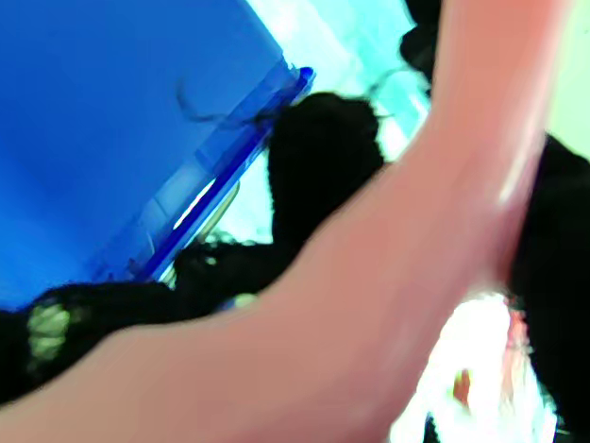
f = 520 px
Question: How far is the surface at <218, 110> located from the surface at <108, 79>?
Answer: 6.1 centimeters.

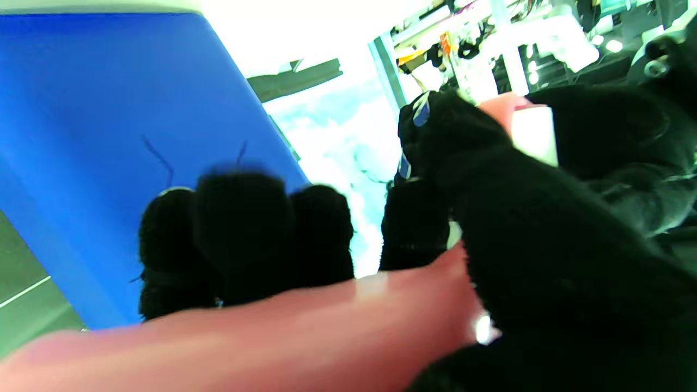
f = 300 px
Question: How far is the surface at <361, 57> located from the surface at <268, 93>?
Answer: 44.7 centimeters.

